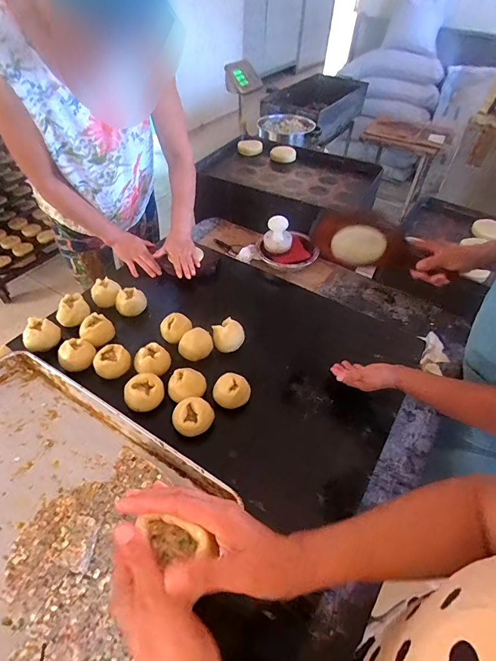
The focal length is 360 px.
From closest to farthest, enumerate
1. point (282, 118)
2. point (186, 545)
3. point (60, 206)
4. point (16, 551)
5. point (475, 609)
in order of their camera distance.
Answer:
point (475, 609) → point (186, 545) → point (16, 551) → point (60, 206) → point (282, 118)

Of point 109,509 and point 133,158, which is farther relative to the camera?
point 133,158

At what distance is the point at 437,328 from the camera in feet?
3.180

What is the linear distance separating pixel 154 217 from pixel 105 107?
0.526 m

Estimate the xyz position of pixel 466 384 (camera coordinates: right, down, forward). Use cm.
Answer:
(36.9, 9.2, 61.4)

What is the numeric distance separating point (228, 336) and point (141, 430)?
285 mm

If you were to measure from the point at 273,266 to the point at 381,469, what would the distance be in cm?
61.1

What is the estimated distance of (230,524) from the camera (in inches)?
11.81

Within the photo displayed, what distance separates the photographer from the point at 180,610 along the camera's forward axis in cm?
26.7

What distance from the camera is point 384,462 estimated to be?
2.347 ft

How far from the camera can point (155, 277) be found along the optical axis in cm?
105.2

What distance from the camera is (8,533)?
1.957 ft

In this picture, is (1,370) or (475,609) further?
(1,370)

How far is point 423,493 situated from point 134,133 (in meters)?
0.978

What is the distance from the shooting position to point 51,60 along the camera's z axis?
2.587 ft

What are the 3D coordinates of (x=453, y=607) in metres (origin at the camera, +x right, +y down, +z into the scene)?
(0.139, 0.187, 0.245)

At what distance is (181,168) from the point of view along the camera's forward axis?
1000mm

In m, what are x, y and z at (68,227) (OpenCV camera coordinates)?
(-0.556, -0.320, 1.124)

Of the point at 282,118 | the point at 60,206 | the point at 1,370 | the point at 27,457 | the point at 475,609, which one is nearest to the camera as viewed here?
the point at 475,609

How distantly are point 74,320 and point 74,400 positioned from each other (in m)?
0.236

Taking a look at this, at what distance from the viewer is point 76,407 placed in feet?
2.465

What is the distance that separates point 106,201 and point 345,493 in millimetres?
930
